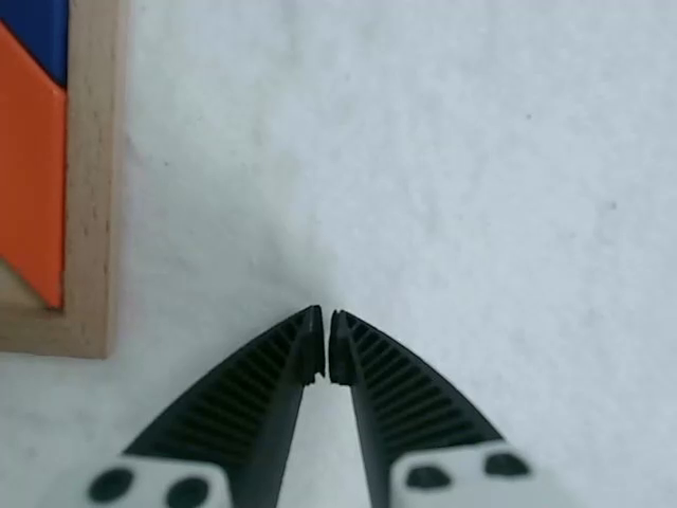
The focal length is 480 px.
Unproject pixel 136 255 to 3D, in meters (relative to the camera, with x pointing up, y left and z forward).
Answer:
(0.000, 0.055, 0.122)

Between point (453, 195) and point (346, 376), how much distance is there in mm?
55

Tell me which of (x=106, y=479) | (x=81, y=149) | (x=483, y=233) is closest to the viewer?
(x=106, y=479)

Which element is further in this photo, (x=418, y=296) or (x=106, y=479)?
(x=418, y=296)

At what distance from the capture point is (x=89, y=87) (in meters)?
0.106

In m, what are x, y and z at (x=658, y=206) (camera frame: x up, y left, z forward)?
(0.013, -0.087, 0.135)

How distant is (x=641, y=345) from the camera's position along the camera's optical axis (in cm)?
14.1

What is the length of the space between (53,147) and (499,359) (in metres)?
0.125

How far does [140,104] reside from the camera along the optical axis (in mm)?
117

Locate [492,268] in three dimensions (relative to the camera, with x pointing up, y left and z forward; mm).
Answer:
(-4, -39, 133)

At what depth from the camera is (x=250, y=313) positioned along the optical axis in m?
0.128

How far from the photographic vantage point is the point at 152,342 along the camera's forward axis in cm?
12.6

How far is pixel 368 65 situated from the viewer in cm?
12.1

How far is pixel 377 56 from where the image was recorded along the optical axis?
0.397 feet

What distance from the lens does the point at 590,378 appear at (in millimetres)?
141

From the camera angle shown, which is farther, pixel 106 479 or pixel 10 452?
pixel 10 452

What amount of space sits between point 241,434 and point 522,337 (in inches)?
3.37

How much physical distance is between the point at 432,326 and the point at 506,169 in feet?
0.155

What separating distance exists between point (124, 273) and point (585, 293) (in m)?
0.126

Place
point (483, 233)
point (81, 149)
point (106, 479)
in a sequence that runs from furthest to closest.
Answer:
point (483, 233) > point (81, 149) > point (106, 479)

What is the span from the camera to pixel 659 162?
13.3 centimetres

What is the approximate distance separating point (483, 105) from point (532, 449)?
0.330 ft
